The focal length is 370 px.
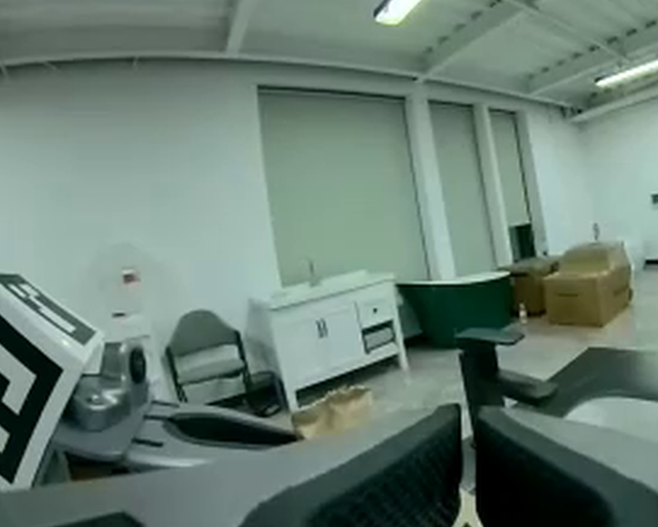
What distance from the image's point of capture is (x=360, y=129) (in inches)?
149.32

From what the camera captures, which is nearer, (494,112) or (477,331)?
(477,331)

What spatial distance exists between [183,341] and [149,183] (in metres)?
1.272

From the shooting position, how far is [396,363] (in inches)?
134.65

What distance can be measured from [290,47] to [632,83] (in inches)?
181.03

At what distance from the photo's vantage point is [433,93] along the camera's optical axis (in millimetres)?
3944

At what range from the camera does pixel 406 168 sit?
13.050ft

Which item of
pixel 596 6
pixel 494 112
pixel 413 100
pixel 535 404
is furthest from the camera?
pixel 494 112

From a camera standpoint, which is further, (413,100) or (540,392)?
(413,100)

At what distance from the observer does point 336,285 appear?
10.519ft

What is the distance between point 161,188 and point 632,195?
5777 mm

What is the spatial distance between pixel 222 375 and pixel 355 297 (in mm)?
1207

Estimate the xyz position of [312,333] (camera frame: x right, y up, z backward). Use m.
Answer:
(-0.145, -0.559, -3.034)

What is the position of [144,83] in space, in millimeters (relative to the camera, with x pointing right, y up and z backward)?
(-1668, 1460, -3039)

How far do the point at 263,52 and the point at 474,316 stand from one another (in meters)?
3.185

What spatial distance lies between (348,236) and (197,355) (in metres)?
1.740

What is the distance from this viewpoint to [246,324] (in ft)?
10.853

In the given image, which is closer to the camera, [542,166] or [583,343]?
[583,343]

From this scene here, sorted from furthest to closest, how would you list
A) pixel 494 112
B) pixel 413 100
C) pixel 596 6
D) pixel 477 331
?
pixel 494 112, pixel 413 100, pixel 596 6, pixel 477 331

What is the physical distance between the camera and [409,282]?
369.2 centimetres

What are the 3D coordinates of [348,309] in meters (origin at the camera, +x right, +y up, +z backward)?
(0.155, -0.389, -3.165)

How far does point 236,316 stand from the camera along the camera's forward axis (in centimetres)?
328.3

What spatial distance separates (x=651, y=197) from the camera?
3748 mm
